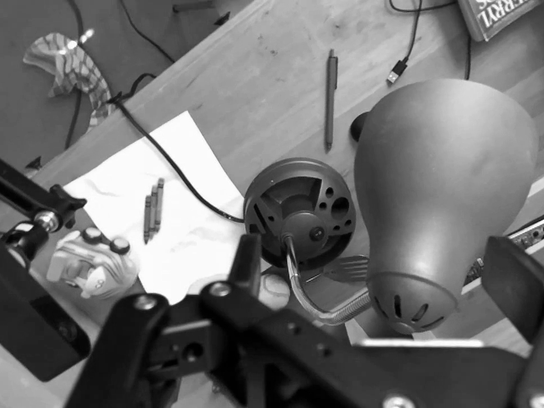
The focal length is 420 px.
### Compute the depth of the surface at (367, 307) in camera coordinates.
Roughly 35.2 centimetres.

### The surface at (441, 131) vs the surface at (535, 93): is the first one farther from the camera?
no

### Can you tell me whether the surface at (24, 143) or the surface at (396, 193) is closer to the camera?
The surface at (396, 193) is closer to the camera.

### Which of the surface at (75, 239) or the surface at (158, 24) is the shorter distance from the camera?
the surface at (75, 239)

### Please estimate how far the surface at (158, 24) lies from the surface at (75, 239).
Around 82.2 centimetres.

